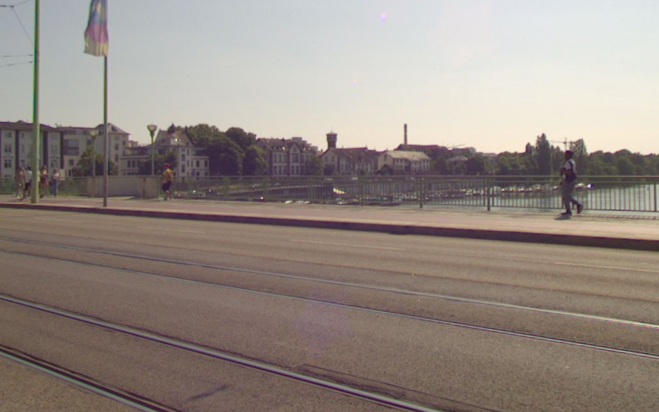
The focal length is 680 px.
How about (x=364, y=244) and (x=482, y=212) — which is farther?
(x=482, y=212)

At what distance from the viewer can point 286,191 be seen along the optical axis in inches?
1064

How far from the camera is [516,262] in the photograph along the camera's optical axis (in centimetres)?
1111

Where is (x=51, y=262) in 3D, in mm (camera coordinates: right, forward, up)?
(-4331, 10646, -855)

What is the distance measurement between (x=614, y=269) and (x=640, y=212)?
9178 millimetres

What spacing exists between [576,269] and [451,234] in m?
5.69

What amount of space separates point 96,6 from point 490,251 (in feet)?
65.9

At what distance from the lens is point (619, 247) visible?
13803 millimetres

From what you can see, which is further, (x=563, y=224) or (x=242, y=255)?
(x=563, y=224)

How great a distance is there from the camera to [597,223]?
16827 mm

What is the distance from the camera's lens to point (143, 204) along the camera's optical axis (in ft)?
99.1

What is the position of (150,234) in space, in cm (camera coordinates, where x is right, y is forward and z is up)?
(-443, 1690, -69)

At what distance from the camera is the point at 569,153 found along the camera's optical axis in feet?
61.8

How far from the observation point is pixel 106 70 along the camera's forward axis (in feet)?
88.6

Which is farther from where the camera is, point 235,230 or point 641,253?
point 235,230

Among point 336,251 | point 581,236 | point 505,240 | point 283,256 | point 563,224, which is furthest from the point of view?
point 563,224

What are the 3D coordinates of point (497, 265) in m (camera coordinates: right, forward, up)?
(2.64, 10.93, -0.90)

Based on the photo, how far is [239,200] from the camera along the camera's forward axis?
94.6ft

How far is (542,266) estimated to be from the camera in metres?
10.8

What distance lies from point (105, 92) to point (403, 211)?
1315 cm

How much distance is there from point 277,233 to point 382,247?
13.8 feet

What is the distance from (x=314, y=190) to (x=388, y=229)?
354 inches

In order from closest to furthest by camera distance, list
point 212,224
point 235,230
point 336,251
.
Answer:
point 336,251
point 235,230
point 212,224
